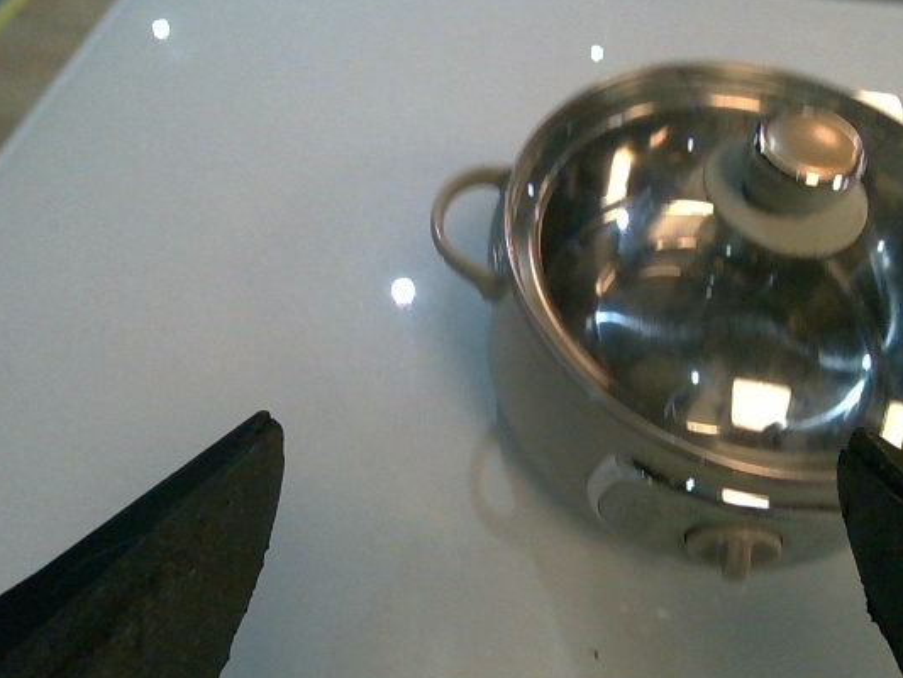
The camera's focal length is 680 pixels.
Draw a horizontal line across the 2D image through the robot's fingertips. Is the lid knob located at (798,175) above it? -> yep
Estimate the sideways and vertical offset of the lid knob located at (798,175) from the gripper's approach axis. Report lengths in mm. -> 110 to the right; 21 down
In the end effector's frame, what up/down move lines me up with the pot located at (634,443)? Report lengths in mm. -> 101 down
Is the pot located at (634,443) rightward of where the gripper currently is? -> yep
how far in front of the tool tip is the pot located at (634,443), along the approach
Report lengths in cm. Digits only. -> 11.2
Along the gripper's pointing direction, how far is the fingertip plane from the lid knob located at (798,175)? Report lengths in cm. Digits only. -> 17.7
